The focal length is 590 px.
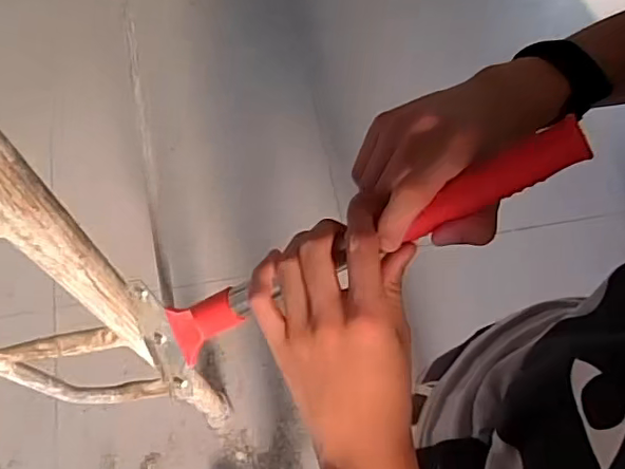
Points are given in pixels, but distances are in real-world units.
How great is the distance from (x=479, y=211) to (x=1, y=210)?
0.291 metres

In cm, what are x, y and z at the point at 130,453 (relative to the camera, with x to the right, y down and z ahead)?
(-44.9, 54.0, 146.5)

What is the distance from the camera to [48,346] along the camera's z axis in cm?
71.1

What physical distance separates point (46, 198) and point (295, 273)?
0.183m

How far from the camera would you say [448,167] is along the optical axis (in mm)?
332

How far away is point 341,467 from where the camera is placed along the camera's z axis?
13.15 inches

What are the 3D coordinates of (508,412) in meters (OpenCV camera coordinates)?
(0.146, 0.132, 0.443)

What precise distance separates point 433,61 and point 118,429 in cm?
182.3

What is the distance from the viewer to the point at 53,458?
143.7cm

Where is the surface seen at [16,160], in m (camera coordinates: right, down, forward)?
(-0.177, -0.045, 0.356)

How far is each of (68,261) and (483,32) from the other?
2.307 m

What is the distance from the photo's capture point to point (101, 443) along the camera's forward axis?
146.4 cm

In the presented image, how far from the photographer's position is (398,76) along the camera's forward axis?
2.496 meters

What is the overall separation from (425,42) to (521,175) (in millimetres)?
2264

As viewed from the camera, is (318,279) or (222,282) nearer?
(318,279)

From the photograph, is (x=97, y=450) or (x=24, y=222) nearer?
(x=24, y=222)

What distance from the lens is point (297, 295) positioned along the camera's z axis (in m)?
0.345

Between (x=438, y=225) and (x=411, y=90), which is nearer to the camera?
(x=438, y=225)

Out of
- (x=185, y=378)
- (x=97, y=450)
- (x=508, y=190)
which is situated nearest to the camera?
(x=508, y=190)

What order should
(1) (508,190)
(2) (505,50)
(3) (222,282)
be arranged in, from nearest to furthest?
(1) (508,190) → (3) (222,282) → (2) (505,50)

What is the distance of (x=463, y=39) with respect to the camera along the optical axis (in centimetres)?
243.1

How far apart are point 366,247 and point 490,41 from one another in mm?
2376

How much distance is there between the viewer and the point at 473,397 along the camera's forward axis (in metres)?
0.522
